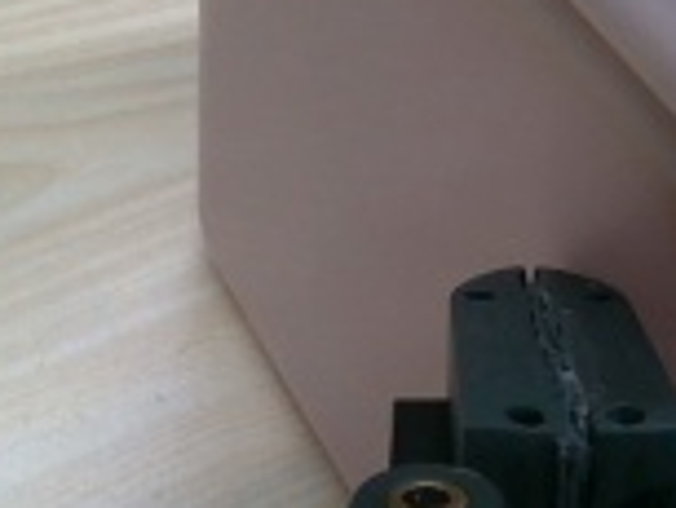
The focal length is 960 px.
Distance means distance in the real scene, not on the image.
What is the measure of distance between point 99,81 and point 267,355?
94 mm

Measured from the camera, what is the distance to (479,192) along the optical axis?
0.381ft

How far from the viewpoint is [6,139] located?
24.1cm

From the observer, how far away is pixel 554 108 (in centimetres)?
9.5

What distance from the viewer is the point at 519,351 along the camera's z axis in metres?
0.089

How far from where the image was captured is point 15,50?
0.860 ft

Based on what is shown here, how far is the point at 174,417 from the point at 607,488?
134 mm

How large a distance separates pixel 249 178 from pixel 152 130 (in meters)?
0.069

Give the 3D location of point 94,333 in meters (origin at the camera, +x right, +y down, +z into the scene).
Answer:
(-0.050, 0.017, 0.209)

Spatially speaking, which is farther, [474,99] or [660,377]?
[474,99]

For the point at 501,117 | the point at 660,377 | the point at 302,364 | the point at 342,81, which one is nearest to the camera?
the point at 660,377

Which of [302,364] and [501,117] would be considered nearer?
[501,117]

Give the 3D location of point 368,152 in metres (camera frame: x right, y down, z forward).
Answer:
(0.005, -0.015, 0.144)

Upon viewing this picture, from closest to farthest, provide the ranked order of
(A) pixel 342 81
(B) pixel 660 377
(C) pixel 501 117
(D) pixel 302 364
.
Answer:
1. (B) pixel 660 377
2. (C) pixel 501 117
3. (A) pixel 342 81
4. (D) pixel 302 364

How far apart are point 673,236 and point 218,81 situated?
0.385ft

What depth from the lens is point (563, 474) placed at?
7.7 cm

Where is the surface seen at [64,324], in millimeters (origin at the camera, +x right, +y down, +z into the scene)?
(-57, 15, 209)

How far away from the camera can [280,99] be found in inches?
6.65

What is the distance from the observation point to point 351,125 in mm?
147

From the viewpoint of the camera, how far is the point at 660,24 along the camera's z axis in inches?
3.08

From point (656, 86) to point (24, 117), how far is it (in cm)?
19.7

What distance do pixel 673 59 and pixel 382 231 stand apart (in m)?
0.078
